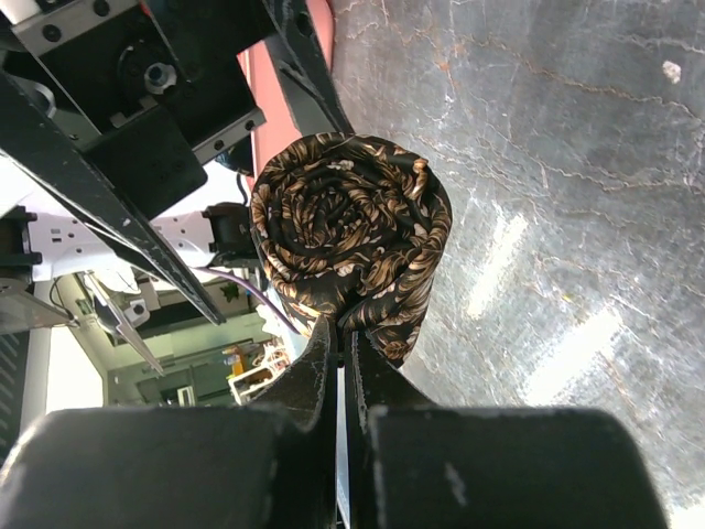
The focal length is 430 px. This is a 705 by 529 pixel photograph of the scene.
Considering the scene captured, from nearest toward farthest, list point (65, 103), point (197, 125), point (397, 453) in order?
1. point (397, 453)
2. point (65, 103)
3. point (197, 125)

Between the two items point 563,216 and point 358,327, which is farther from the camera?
point 563,216

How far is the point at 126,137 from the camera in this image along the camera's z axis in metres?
0.188

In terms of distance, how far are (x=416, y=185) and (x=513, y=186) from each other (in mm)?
116

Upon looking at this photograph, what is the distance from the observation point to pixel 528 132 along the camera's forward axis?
205 mm

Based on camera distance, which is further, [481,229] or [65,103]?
[481,229]

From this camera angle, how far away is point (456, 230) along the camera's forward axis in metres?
0.279

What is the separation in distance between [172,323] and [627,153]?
5959mm

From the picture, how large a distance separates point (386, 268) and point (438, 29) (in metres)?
0.197

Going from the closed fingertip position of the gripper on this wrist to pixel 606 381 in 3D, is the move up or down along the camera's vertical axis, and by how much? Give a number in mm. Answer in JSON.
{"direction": "down", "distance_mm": 32}

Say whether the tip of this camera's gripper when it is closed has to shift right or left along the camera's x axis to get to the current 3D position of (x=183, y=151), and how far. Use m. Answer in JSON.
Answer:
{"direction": "left", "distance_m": 0.079}

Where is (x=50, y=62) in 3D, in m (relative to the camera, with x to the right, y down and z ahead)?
(-0.115, -0.078, 0.163)

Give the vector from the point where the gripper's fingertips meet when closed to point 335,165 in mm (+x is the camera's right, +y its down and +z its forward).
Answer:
(-3, -55, 0)

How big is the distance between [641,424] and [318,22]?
387 mm

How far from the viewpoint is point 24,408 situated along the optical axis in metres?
3.970

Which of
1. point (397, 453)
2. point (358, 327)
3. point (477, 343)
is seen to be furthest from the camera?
point (477, 343)

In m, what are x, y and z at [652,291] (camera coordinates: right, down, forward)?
(0.116, 0.010, 0.164)

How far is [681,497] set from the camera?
0.171 m

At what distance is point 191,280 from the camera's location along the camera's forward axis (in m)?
0.175

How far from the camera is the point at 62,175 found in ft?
0.510

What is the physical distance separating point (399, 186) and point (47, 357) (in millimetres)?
5627

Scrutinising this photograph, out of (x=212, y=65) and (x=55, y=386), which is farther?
(x=55, y=386)

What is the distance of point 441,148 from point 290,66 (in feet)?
0.395

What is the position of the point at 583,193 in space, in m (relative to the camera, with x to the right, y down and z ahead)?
(0.100, -0.031, 0.183)

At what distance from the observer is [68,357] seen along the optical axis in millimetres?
4965

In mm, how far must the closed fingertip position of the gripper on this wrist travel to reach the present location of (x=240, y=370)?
5232

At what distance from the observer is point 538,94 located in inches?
7.65
